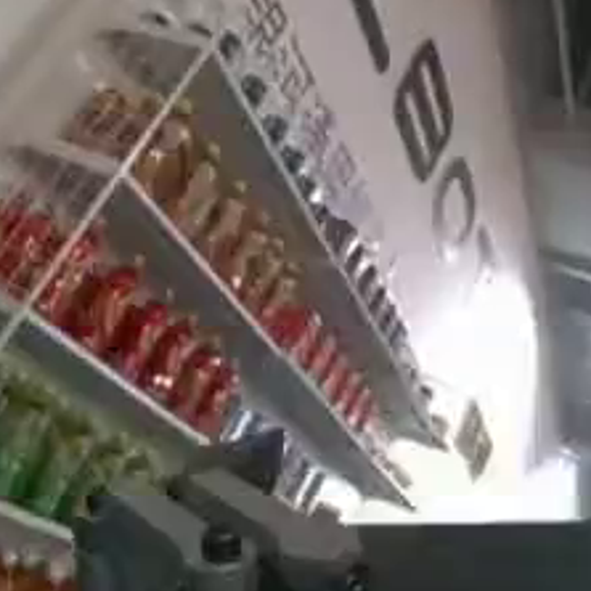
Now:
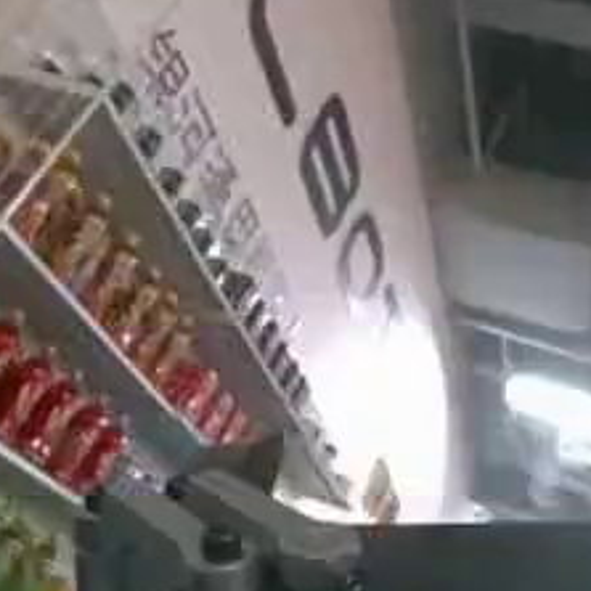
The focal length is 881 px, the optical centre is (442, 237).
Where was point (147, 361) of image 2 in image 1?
[255, 304]
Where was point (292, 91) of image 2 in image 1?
[386, 36]
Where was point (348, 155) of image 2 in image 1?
[441, 99]
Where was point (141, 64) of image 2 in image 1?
[244, 14]
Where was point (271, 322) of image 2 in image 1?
[370, 266]
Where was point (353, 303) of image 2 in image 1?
[447, 248]
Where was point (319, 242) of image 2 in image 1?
[414, 187]
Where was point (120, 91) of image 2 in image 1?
[228, 41]
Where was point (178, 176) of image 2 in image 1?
[282, 123]
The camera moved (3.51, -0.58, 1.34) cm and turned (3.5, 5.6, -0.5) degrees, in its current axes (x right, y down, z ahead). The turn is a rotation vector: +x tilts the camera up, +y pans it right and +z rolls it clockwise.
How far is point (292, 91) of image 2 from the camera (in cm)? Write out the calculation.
Match in image 1: (386, 36)
Lens distortion: small
Corrected for the turn = (386, 36) rotated by (-3.5, -5.6, 0.5) degrees = (301, 89)
Parallax in x = 301 − 292 = 9 px, too small to triangulate
Depth by eye ≈ 321.2 cm
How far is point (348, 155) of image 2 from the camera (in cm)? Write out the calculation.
Match in image 1: (441, 99)
Lens distortion: small
Corrected for the turn = (441, 99) rotated by (-3.5, -5.6, 0.5) degrees = (356, 153)
Parallax in x = 356 − 348 = 8 px, too small to triangulate
Depth by eye ≈ 383.6 cm
